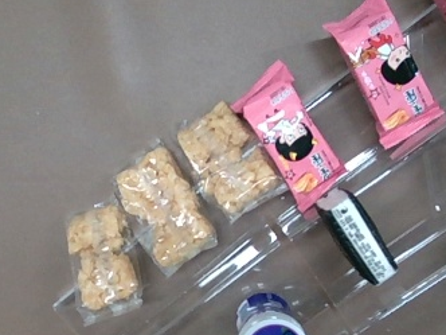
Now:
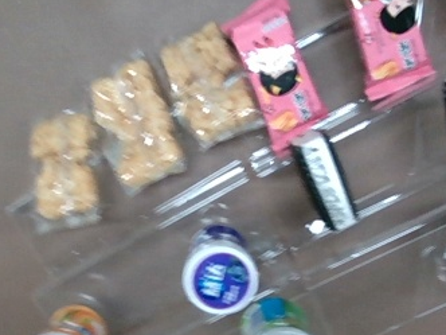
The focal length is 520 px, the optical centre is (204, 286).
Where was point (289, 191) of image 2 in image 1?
[320, 245]
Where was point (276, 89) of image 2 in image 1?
[293, 155]
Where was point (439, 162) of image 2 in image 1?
out of view
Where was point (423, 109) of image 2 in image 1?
[438, 146]
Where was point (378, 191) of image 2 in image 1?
[408, 231]
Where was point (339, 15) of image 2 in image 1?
[340, 73]
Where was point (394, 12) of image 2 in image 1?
[394, 65]
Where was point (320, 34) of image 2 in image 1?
[325, 94]
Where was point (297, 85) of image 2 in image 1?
[313, 148]
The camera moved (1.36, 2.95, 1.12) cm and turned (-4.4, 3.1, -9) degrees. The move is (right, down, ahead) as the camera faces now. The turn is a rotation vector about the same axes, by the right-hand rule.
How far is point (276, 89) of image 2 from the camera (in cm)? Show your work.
In image 1: (293, 155)
Lens distortion: small
Corrected for the turn = (293, 155) rotated by (4.4, -3.1, 9) degrees = (289, 127)
Parallax in y = 127 - 89 = 38 px
Pixels from centre = 127 - 286 = -159 px
Depth = (focal length * move down - pixels from centre * move ahead) / parallax = (520 * 2.95 - (-159) * 1.12) / 38 = (1534 - (-178.08)) / 38 = 1712.08 / 38 = 45.1 cm
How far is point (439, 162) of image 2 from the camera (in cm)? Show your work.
In image 1: out of view, so can't triangulate
Depth: about 52.1 cm
